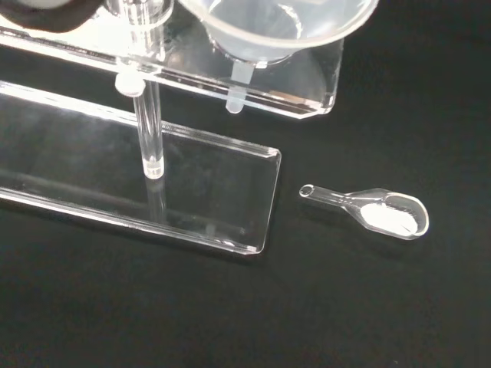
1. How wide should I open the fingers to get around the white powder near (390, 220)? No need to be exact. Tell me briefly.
My estimate is 2 cm.
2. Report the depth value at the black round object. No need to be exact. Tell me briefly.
The camera is 20 cm from the black round object.
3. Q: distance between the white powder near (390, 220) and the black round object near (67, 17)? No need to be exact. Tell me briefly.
The distance is about 29 cm.
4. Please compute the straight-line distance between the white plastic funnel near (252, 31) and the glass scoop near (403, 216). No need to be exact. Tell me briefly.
Somewhere around 24 cm.
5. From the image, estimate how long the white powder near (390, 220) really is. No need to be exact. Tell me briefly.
5 cm.
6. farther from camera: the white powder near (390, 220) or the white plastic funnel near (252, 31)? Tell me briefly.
It's the white powder.
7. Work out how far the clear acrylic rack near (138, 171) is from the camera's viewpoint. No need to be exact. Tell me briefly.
Estimated at 38 cm.
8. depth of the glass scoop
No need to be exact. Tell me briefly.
Around 38 cm.
